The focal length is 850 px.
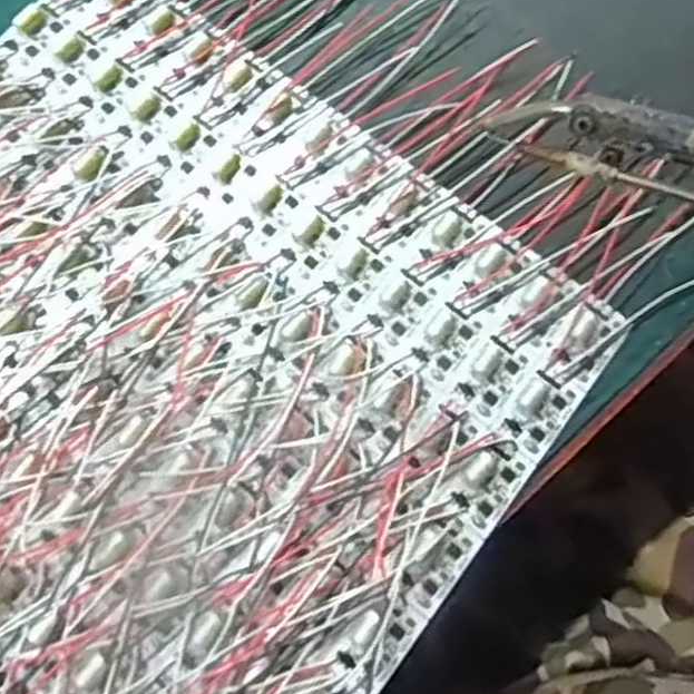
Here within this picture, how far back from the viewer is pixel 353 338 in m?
0.338

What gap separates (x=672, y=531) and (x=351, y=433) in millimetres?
236

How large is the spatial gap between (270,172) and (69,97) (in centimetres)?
9.4

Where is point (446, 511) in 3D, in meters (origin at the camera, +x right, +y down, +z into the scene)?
(0.038, 0.061, 0.327)

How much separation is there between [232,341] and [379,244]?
0.072m

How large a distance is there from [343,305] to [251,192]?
0.063m

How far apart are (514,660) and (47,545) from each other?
266 millimetres

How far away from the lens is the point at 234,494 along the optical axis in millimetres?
324

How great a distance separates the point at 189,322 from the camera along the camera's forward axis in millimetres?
340

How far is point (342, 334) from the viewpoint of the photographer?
0.338 meters

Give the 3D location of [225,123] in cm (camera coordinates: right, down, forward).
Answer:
(-5.2, -9.8, 35.7)

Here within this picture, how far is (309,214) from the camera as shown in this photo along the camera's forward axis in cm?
34.9

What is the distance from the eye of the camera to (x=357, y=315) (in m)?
0.340

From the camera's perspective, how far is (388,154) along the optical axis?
1.163 ft

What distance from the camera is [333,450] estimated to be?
1.060 feet

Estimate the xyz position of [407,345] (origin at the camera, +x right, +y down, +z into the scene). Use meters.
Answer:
(0.024, -0.002, 0.338)

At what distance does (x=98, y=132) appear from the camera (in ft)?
1.166
